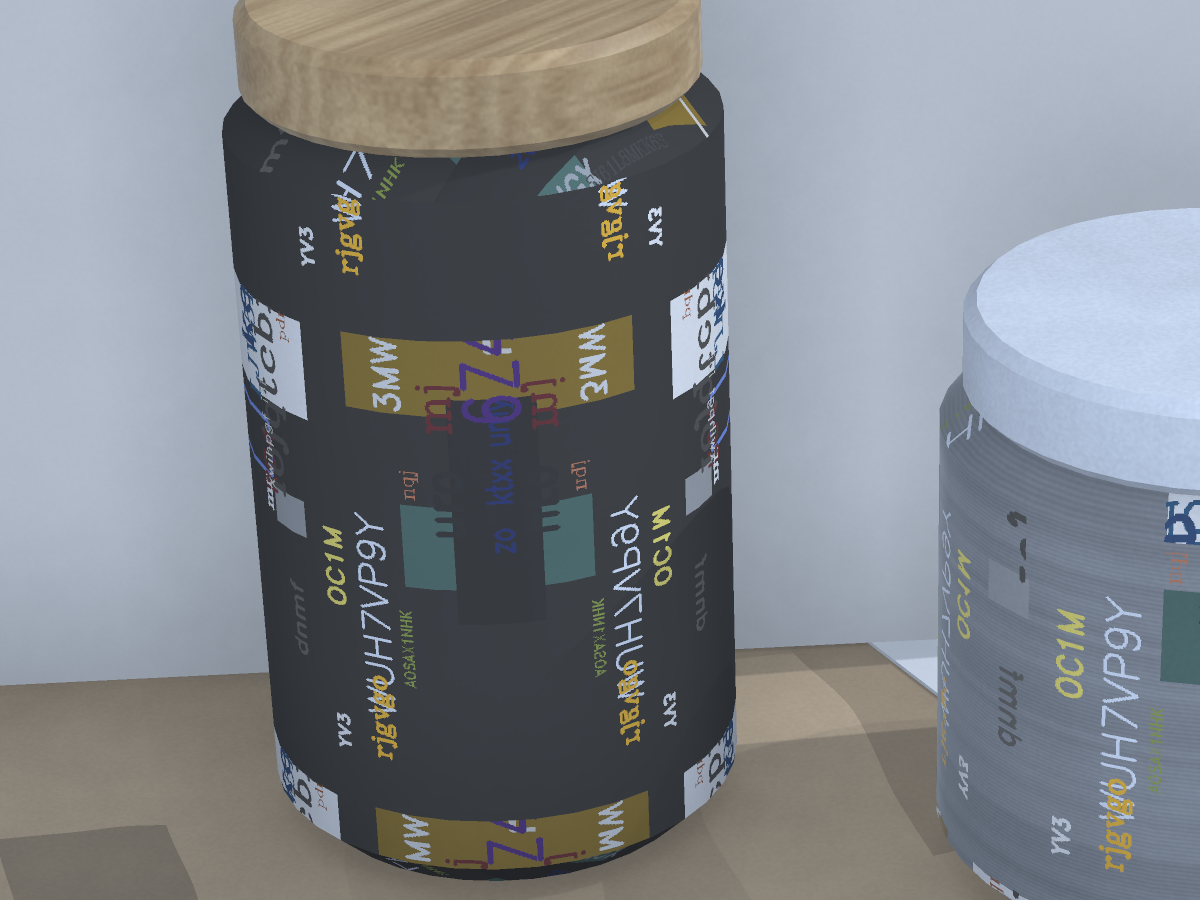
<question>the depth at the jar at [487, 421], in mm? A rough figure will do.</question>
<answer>504 millimetres</answer>
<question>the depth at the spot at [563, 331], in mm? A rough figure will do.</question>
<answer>500 millimetres</answer>
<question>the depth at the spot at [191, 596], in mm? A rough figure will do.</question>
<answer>603 millimetres</answer>
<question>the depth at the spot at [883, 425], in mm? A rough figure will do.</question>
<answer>593 millimetres</answer>
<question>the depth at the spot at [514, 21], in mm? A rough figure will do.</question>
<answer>500 millimetres</answer>
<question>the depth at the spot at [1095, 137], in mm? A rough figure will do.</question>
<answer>572 millimetres</answer>
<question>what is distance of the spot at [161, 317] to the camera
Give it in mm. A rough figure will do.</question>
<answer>580 millimetres</answer>
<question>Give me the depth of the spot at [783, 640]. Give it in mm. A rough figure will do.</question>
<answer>611 millimetres</answer>
